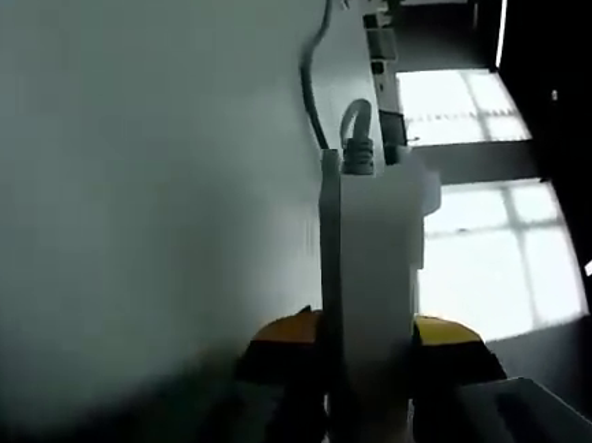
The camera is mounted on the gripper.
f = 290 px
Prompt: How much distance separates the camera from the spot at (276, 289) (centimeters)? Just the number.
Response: 14.9

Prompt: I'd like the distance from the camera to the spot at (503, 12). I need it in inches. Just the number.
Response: 92.4

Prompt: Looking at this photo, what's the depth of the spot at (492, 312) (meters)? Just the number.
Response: 2.133

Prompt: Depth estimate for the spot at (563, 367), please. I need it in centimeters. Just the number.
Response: 154.9

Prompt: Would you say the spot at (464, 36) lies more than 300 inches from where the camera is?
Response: no

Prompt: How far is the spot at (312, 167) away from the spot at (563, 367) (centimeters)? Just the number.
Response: 312.1

